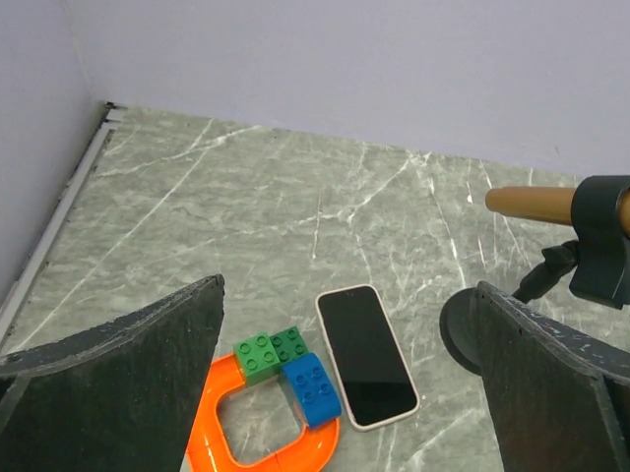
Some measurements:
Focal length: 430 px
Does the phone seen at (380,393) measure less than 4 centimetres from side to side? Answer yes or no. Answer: No.
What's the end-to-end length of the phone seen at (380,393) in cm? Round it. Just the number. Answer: 15
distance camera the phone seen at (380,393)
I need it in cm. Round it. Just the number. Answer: 43
